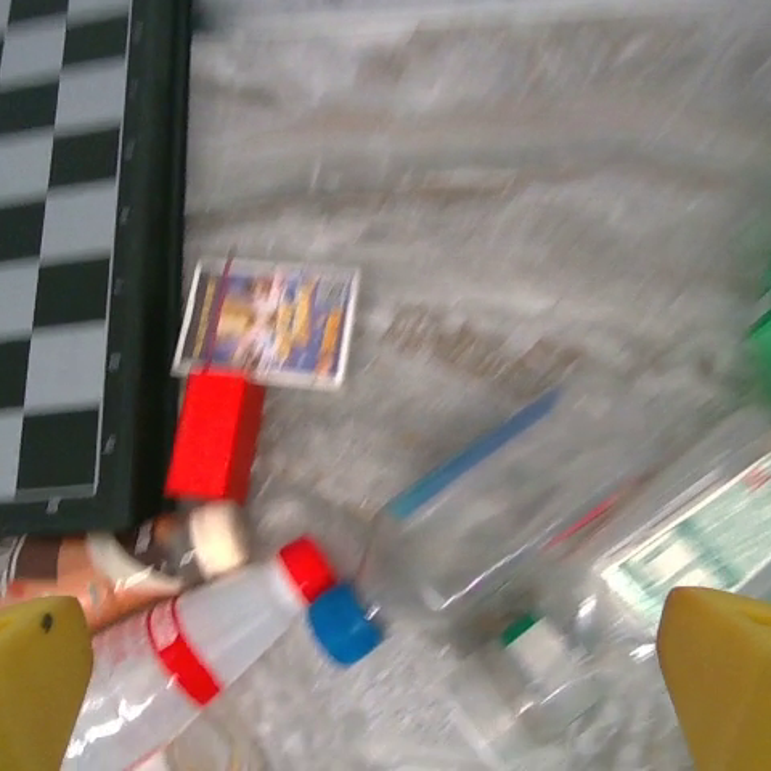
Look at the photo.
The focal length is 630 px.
need width of the red cap near <304, 561>
Give it in mm. Number only.
Answer:
17
What's the overall length of the red cap near <304, 561> in mm? Number only.
Answer:
26
What's the camera's distance to the red cap near <304, 561> in mm? Number only.
Answer:
269
